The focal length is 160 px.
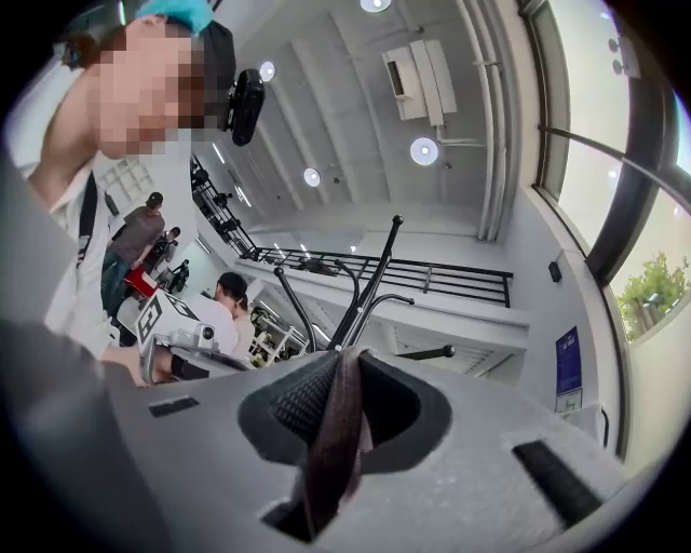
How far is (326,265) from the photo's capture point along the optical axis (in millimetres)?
4016

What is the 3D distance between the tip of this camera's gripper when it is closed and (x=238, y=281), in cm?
106.0

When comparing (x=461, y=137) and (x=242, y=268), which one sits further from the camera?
(x=242, y=268)

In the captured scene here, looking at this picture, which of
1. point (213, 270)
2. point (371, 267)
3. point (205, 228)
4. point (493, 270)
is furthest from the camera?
point (213, 270)

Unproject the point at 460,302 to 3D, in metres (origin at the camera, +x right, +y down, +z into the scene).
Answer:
(1.468, 0.407, 1.832)

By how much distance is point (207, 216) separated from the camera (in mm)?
4958

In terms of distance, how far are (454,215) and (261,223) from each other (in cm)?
865.7

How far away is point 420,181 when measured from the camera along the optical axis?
145.64 inches

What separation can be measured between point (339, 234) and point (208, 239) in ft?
15.012

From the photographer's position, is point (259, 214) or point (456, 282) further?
point (259, 214)

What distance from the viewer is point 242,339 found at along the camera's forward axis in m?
1.077

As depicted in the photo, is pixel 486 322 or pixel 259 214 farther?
pixel 259 214

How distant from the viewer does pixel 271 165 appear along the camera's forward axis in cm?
561.0

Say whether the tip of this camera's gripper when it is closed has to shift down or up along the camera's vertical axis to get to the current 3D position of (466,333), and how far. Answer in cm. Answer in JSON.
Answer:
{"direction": "down", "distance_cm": 68.4}

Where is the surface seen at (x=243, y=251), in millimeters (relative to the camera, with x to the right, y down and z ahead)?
(-4401, -865, 6316)

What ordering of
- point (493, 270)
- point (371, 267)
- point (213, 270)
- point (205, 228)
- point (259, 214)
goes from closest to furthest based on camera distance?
1. point (493, 270)
2. point (371, 267)
3. point (205, 228)
4. point (213, 270)
5. point (259, 214)

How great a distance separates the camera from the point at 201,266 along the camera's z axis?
534.8 centimetres

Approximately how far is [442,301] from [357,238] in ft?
10.858

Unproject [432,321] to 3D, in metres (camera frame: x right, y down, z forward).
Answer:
(1.095, 0.637, 1.890)

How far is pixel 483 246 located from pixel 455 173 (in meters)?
1.774

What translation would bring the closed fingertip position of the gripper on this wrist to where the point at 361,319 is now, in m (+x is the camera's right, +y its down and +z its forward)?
(0.041, 0.056, 0.254)

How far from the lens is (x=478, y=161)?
8.125 ft

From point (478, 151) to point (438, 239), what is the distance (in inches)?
82.67

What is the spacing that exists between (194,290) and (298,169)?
20.898 ft

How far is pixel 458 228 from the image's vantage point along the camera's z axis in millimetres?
3177

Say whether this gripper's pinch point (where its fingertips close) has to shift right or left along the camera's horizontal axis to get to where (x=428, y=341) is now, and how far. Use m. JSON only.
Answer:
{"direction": "right", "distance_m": 1.489}

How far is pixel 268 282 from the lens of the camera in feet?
12.856
